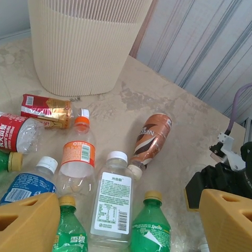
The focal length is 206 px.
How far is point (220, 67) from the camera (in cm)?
66.2
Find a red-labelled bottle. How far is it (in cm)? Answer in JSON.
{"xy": [4, 134], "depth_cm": 31.8}
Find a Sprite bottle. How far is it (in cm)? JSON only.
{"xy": [150, 228], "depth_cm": 29.7}
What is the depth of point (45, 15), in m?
0.358
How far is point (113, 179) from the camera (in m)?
0.349
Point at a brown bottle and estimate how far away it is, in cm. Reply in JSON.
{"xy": [150, 139], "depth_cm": 42.1}
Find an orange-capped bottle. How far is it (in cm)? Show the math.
Pixel: (78, 155)
Opposite edges: (63, 153), (94, 153)
Size in the image = 94 − 63 = 31 px
True size ≈ 5.3 cm
Distance from the camera = focal length × true size ÷ size in the image = 206 × 5.3 ÷ 31 = 35.2 cm
